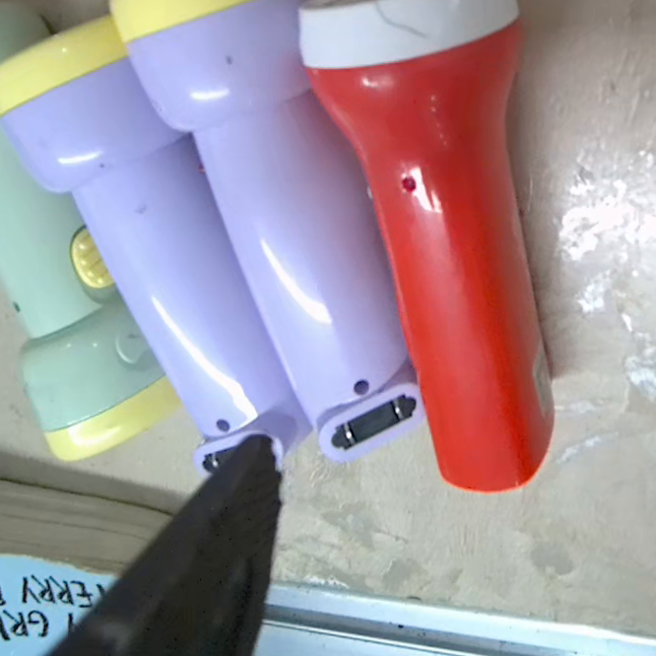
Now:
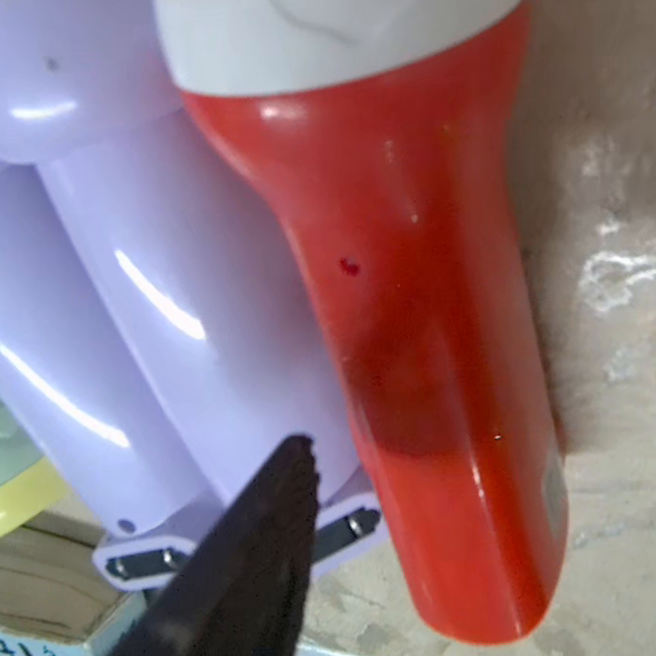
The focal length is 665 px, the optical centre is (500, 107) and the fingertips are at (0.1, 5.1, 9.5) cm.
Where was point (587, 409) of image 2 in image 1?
[567, 337]
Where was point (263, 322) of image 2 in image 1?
[338, 250]
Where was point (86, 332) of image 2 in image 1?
[208, 265]
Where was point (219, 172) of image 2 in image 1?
[318, 136]
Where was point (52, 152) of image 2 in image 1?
[212, 122]
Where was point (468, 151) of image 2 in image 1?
[484, 111]
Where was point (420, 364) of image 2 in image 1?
[450, 259]
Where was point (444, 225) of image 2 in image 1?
[470, 167]
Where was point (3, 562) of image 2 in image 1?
[81, 522]
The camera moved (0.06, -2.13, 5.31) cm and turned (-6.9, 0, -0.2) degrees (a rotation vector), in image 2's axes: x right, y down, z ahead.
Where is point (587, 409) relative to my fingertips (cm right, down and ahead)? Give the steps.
Match in image 1: (567, 337)
Lens distortion: small
With the camera's turn undone = (567, 337) rotated by (6.9, 0, 0.2) degrees = (564, 251)
Shift in y = 251 − 409 = -158 px
Pixels from centre = 251 − 107 = 144 px
Depth = (focal length × move down − pixels from centre × move ahead) / shift = (665 × (-2.13) − 144 × 5.31) / (-158) = (-1416.45 − 764.64) / (-158) = -2181.09 / (-158) = 13.8 cm
Right of the camera ≈ 1.8 cm
Down from the camera ≈ 5.9 cm
Offset = (right, down, depth) − fingertips = (1.8, 5.9, 13.8) − (0.1, 5.1, 9.5) = (1.7, 0.8, 4.3) cm
Between the fingers? no
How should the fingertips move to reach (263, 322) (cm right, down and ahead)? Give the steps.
Match in image 1: (338, 250)
Lens distortion: small
With the camera's turn undone = (338, 250) rotated by (6.9, 0, 0.2) degrees = (341, 167)
Shift in y = 167 − 322 = -155 px
Pixels from centre = 167 − 107 = 60 px
Depth = (focal length × move down − pixels from centre × move ahead) / shift = (665 × (-2.13) − 60 × 5.31) / (-155) = (-1416.45 − 318.6) / (-155) = -1735.05 / (-155) = 11.2 cm
Right of the camera ≈ -4.0 cm
Down from the camera ≈ 3.4 cm
Offset = (right, down, depth) − fingertips = (-4.0, 3.4, 11.2) − (0.1, 5.1, 9.5) = (-4.1, -1.7, 1.7) cm
Between the fingers? no
